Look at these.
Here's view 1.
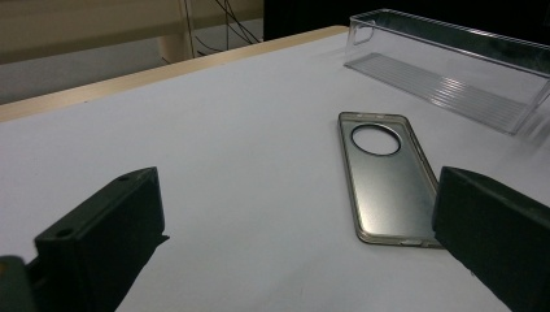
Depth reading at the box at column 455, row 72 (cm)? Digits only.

37.1

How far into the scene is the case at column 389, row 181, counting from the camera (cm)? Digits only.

26.4

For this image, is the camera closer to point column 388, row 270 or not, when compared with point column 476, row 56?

Yep

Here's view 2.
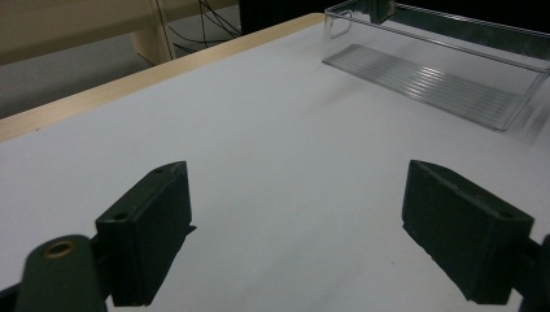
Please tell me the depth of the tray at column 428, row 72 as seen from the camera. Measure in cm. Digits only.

36.0

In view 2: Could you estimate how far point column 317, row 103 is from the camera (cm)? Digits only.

34.9

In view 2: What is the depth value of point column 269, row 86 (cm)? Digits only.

37.9

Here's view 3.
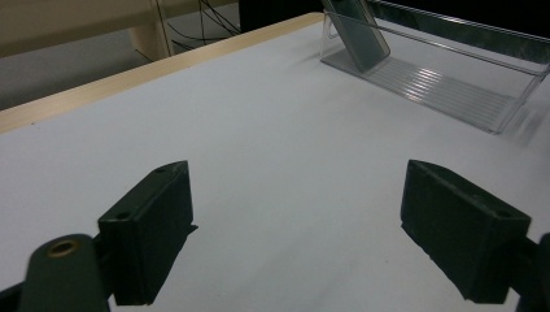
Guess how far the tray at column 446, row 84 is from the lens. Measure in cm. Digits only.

34.8

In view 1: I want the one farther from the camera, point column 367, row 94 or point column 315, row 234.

point column 367, row 94

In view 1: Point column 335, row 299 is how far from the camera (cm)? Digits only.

18.0

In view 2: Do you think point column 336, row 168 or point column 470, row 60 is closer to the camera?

point column 336, row 168

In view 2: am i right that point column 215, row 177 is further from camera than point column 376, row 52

Nope

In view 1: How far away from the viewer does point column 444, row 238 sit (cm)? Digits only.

8.6

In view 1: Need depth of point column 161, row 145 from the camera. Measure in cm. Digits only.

29.2

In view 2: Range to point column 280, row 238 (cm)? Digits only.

21.6

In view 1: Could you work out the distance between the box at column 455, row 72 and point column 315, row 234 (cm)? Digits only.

31.0

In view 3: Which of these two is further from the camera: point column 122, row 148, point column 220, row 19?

point column 220, row 19

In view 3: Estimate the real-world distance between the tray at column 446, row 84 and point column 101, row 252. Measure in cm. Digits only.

39.7

